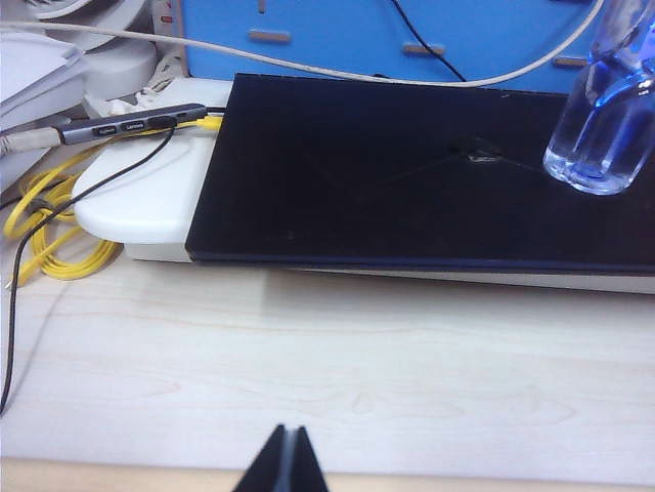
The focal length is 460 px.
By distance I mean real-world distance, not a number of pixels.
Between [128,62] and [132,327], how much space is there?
0.366m

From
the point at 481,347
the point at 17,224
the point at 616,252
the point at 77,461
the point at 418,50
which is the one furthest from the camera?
the point at 418,50

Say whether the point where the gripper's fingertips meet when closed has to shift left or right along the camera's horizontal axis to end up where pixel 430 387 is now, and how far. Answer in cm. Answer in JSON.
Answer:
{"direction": "right", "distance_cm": 6.4}

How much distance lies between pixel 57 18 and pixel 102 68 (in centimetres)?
7.0

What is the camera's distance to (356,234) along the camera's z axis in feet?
0.822

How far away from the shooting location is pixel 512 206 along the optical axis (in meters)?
0.282

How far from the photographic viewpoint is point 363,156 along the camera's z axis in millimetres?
321

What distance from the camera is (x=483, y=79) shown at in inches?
19.23

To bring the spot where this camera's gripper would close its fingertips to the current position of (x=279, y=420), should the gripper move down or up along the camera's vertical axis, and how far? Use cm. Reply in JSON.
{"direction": "down", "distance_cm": 5.6}

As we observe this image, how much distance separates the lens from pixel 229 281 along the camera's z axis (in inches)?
12.94

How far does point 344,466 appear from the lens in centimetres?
23.4

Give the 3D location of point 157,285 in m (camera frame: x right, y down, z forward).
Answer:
(-0.124, 0.026, 0.322)

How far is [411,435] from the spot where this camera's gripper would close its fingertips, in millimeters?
174

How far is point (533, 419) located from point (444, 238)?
11.4 cm

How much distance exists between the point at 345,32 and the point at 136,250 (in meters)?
0.303

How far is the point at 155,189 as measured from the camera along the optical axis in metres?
0.312

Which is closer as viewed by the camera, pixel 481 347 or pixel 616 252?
pixel 616 252

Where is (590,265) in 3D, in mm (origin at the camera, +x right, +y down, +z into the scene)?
(134, 10, 247)

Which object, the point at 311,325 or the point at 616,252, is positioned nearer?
the point at 616,252

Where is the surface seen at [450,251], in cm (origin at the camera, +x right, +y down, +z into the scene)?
(6.0, 0.2, 24.5)

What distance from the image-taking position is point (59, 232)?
33.8 cm

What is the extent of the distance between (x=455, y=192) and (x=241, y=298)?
0.521 ft

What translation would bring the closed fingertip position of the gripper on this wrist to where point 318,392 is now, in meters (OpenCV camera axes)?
(-0.001, 0.045, 0.172)

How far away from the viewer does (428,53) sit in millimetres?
474

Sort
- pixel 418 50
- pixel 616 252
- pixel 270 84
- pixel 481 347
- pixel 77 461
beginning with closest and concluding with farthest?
1. pixel 77 461
2. pixel 616 252
3. pixel 481 347
4. pixel 270 84
5. pixel 418 50

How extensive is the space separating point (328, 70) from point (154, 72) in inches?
8.54

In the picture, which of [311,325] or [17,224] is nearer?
[311,325]
